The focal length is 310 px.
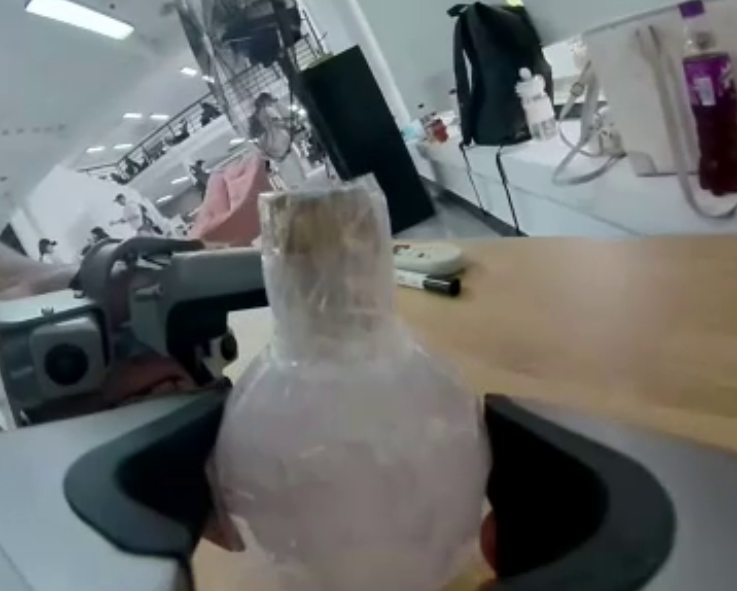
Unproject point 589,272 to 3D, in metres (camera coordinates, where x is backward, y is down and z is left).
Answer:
(-0.228, -0.014, -0.183)

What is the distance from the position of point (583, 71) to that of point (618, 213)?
26.7 centimetres

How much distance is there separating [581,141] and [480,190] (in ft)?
2.293

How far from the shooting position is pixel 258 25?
643 mm

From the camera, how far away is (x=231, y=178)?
1.794 m

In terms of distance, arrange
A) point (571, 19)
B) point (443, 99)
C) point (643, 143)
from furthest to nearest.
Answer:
point (443, 99), point (571, 19), point (643, 143)

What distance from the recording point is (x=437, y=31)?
1.195 metres

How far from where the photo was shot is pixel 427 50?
1.421 metres

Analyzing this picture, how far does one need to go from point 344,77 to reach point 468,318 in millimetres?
1646

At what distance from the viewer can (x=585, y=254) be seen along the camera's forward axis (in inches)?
9.73

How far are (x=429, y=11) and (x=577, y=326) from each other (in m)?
1.676

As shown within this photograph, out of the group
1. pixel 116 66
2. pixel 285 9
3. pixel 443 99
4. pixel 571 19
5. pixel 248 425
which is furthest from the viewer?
pixel 116 66

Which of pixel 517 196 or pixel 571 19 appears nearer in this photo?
pixel 571 19

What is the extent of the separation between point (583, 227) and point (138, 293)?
774 millimetres

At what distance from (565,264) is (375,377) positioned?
25.5cm

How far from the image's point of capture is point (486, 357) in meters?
0.219

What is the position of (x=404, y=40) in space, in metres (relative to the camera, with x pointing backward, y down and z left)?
(-1.571, -1.594, -0.241)

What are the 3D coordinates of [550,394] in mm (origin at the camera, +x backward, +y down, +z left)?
(-171, 61, -107)

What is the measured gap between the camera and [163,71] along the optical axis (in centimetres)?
329.1

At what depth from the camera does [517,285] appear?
26.2 cm

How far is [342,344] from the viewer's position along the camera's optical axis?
0.220 feet

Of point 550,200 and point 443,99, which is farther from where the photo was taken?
point 443,99
